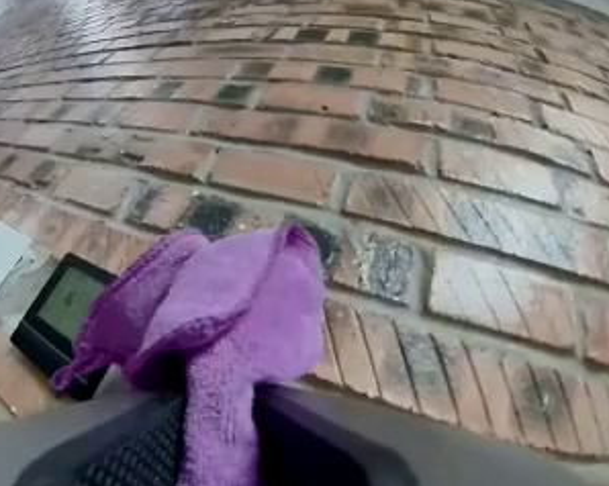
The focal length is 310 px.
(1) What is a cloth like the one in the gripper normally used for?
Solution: It is normally used for wiping and cleaning surfaces.
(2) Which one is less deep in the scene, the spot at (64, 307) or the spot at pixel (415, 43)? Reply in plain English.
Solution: Of the spot at (64, 307) and the spot at pixel (415, 43), the camera is closer to the spot at (64, 307).
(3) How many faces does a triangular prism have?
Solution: Five faces
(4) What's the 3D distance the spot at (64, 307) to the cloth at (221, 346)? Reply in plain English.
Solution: The segment joining the spot at (64, 307) and the cloth at (221, 346) has a length of 0.174 metres.
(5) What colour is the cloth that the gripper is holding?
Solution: The cloth is purple.
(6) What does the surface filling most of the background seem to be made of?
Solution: It seems to be made of bricks with mortar between them.
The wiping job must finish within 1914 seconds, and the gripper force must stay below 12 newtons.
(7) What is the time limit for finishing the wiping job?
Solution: 1914 seconds
